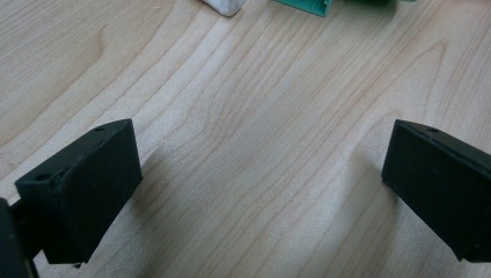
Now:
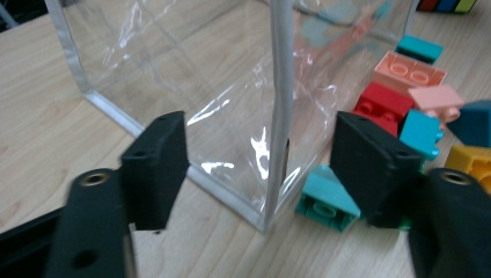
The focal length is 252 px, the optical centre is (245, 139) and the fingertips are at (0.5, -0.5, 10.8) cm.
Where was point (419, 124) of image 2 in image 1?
out of view
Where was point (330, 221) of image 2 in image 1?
[311, 5]
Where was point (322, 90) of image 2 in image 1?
out of view
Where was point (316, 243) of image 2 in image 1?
[293, 27]
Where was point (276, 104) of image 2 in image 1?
out of view
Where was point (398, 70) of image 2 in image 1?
out of view
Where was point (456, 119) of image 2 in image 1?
out of view
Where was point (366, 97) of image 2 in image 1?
out of view
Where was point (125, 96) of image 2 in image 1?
out of view
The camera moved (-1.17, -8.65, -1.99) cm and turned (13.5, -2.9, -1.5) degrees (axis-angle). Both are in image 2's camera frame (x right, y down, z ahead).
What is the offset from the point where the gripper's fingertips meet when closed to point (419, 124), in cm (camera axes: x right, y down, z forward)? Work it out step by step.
In image 1: out of view, so can't triangulate
Estimated depth ≈ 15.9 cm
Right of the camera = (x - centre x) * depth / focal length = (419 - 245) * 15.9 / 252 = 11.0 cm
Down from the camera = (y - centre y) * depth / focal length = (124 - 139) * 15.9 / 252 = -0.9 cm
From the fingertips = (right, down, depth) - fingertips = (11.0, -0.9, 15.9) - (0.5, -0.5, 10.8) = (10.5, -0.4, 5.1) cm
Between the fingers? no
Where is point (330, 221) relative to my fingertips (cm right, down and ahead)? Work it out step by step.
In image 1: (311, 5)
Lens distortion: small
Without the rotation = (311, 5) rotated by (-13.5, 2.9, 1.5) degrees = (321, 74)
Disparity in y = 74 - 221 = -147 px
Pixels from centre = 74 - 139 = -65 px
Depth = (focal length * move down - pixels from centre * move ahead) / disparity = (252 * (-8.65) - (-65) * (-1.99)) / (-147) = (-2179.8 - 129.35) / (-147) = -2309.15 / (-147) = 15.7 cm
Right of the camera = (x - centre x) * depth / focal length = (330 - 245) * 15.7 / 252 = 5.3 cm
Down from the camera = (y - centre y) * depth / focal length = (221 - 139) * 15.7 / 252 = 5.1 cm
From the fingertips = (right, down, depth) - fingertips = (5.3, 5.1, 15.7) - (0.5, -0.5, 10.8) = (4.8, 5.6, 4.9) cm
Between the fingers? no
